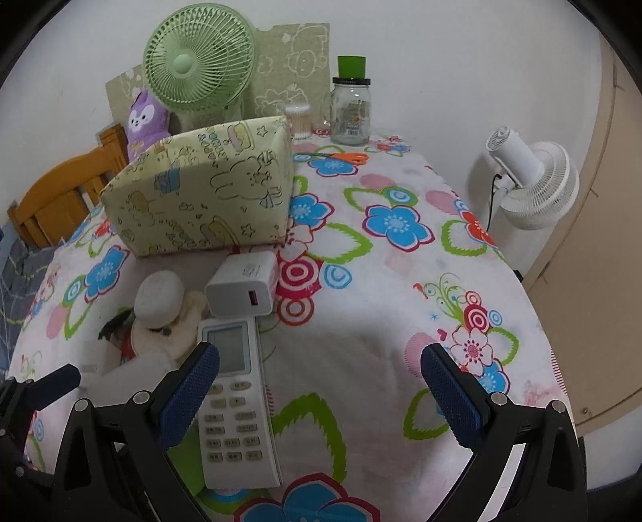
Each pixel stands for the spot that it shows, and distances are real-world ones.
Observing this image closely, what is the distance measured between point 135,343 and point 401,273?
246 millimetres

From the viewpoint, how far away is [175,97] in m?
0.279

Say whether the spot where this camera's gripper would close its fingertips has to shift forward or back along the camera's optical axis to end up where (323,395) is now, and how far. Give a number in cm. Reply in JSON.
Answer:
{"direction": "forward", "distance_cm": 2.0}

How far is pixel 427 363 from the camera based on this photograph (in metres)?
0.105

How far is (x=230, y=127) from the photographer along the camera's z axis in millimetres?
274

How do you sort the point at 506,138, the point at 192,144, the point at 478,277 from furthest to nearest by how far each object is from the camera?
the point at 506,138
the point at 192,144
the point at 478,277

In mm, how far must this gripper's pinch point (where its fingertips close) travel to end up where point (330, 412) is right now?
53

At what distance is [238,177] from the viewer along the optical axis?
184 mm

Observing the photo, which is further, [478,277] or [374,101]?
[374,101]

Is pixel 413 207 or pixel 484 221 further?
pixel 484 221

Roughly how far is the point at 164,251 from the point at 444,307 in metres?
0.291

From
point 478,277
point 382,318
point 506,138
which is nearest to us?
point 382,318

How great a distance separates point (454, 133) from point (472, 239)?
50.1 centimetres

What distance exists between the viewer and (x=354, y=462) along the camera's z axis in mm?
118

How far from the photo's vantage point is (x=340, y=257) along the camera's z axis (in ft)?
0.762

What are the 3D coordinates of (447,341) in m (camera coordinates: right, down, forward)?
(0.100, 0.052, 0.169)

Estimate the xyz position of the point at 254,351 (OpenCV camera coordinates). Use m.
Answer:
(-0.042, 0.050, 0.152)

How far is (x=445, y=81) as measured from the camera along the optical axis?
42.3cm

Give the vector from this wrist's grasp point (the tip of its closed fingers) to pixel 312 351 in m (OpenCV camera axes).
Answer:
(-0.006, 0.018, 0.042)

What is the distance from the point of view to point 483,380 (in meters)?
0.143

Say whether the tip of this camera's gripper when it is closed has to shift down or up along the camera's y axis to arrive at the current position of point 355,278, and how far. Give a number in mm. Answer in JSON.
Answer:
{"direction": "up", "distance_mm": 34}

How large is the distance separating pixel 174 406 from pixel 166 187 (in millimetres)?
189

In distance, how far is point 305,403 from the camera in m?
0.146

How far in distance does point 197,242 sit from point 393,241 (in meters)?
0.203

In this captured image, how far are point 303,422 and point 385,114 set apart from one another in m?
0.646

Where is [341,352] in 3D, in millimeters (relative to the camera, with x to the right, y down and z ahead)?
(16, 55, 170)
